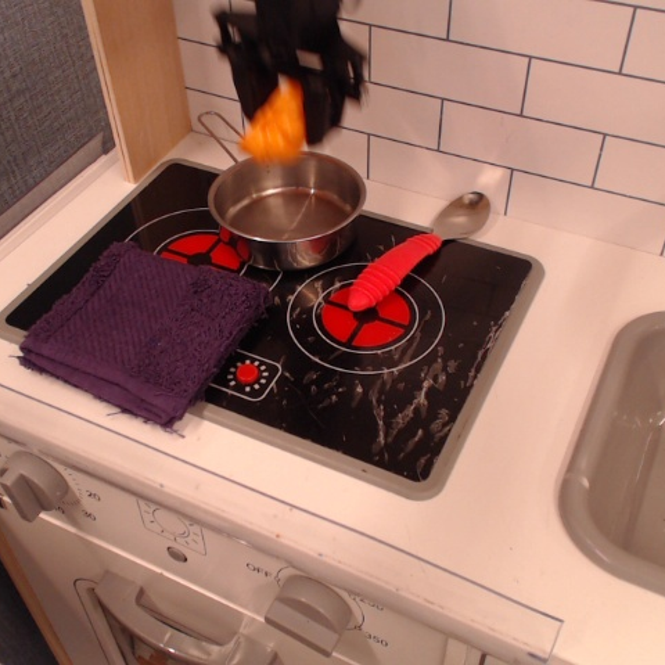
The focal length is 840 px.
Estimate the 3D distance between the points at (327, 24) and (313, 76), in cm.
3.4
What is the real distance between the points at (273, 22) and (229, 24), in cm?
3.7
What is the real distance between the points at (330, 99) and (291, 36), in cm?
4.1
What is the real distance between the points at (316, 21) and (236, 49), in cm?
5.1
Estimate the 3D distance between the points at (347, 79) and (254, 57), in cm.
6.1
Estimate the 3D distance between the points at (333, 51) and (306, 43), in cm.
1.7
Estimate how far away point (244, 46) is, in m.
0.492
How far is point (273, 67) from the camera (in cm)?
49.3
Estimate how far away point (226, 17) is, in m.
0.486
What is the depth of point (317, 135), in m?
0.500
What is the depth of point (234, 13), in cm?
48.8
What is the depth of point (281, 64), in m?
0.488
